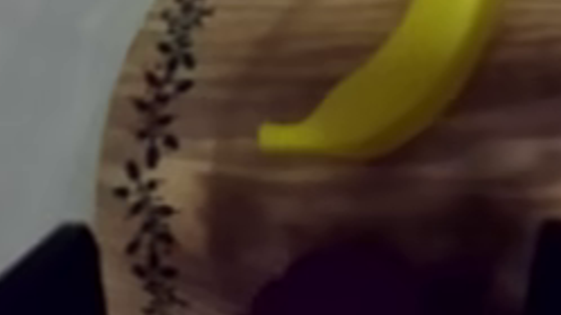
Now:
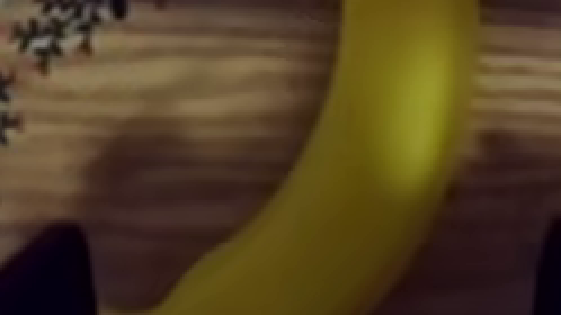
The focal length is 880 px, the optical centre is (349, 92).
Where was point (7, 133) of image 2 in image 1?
[203, 19]
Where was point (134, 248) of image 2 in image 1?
[289, 88]
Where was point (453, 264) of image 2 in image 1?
[497, 90]
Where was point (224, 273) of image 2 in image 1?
[353, 86]
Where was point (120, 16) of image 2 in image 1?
out of view
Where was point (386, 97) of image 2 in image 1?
out of view
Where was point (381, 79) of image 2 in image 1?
out of view
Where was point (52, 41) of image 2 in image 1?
out of view
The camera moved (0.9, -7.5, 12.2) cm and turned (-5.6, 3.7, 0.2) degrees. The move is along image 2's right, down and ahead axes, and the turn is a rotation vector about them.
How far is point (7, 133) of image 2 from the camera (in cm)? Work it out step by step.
Match in image 1: (203, 19)
Lens distortion: too large to triangulate
Depth ≈ 22.3 cm
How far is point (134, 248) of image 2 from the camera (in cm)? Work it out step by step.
Match in image 1: (289, 88)
Lens distortion: too large to triangulate
Depth ≈ 21.7 cm
